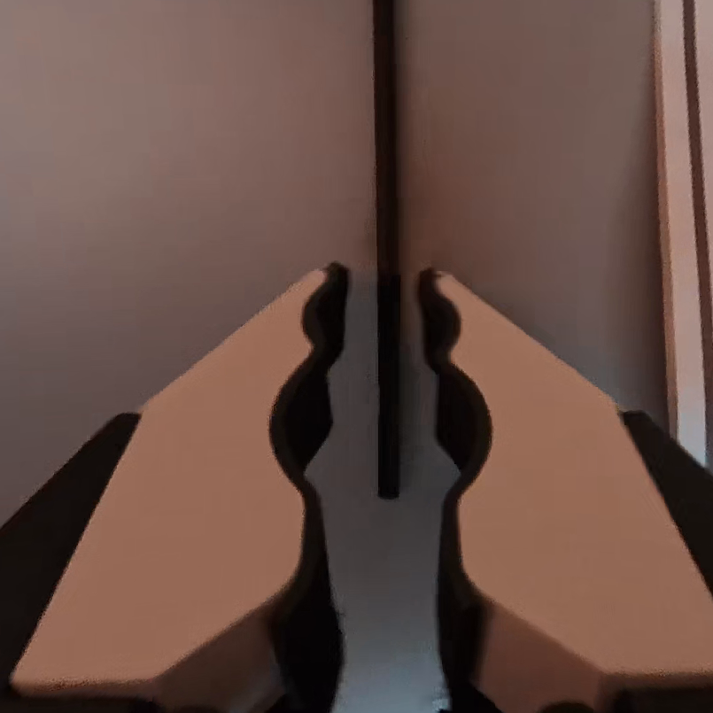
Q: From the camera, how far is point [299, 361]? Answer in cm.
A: About 10.5 cm from the camera.
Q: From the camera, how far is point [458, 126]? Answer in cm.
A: About 15.2 cm from the camera.
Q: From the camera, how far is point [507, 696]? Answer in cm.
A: About 7.3 cm from the camera.
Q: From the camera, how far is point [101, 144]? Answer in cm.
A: About 17.5 cm from the camera.
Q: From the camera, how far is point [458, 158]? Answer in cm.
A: About 15.3 cm from the camera.
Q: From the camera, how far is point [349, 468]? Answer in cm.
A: About 16.2 cm from the camera.
